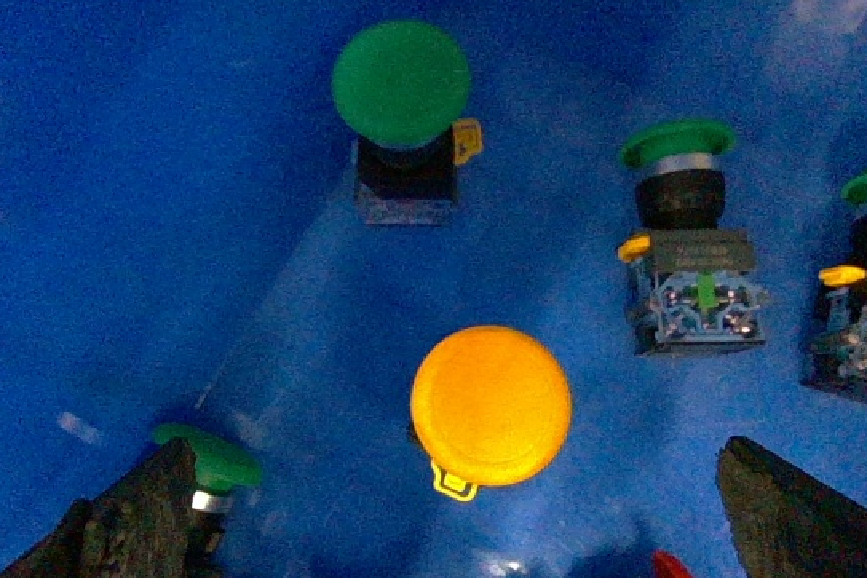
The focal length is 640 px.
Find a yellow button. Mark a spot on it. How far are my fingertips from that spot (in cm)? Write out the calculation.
Where the fingertips would meet: pixel (443, 454), depth ~ 10.2 cm
Yellow button: pixel (490, 396), depth ~ 15.4 cm
Forward = object depth - fingertip depth = 15.4 - 10.2 = 5.2 cm
Right of the fingertips ~ 1.6 cm
Down from the fingertips ~ -0.3 cm
Total distance = sqrt(forward**2 + right**2 + down**2) = sqrt(5.2**2 + 1.6**2 + (-0.3)**2) = 5.4 cm
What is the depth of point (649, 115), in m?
0.26
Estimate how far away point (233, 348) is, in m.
0.23
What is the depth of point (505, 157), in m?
0.25
